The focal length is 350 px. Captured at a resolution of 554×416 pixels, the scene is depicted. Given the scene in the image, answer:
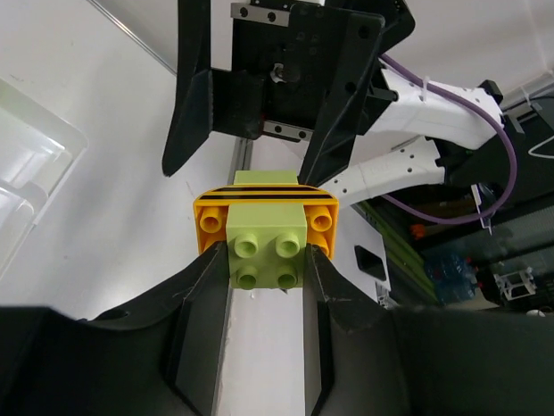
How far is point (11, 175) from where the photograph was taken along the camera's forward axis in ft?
1.22

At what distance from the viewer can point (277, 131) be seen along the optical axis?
28.4cm

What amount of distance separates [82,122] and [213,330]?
45.8 cm

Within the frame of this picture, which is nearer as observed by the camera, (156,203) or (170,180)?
(156,203)

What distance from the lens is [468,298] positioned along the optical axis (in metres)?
4.00

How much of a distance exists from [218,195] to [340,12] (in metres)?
0.15

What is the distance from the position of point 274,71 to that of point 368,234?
902 millimetres

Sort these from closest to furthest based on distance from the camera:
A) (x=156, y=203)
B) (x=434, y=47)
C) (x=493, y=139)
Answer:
(x=493, y=139) < (x=156, y=203) < (x=434, y=47)

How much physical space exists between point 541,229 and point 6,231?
5.11 metres

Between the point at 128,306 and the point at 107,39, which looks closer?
the point at 128,306

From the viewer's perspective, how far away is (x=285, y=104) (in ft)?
0.91

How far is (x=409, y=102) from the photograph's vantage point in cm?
38.0

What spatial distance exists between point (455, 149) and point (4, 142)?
56.3cm

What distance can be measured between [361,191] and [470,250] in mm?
4537

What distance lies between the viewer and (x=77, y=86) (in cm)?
49.0

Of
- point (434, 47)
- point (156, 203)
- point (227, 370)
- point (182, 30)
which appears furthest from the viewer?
point (434, 47)

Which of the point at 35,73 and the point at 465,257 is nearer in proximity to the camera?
the point at 35,73

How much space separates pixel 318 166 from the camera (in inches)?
9.38

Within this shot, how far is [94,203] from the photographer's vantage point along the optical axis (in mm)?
437

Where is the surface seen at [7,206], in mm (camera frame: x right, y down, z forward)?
(-279, -1, 357)

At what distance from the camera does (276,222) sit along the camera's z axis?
0.455 ft

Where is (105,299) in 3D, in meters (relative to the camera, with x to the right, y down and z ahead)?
(-0.198, 0.105, 0.398)

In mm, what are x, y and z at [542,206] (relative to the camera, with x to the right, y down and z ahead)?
(3023, -15, 3961)
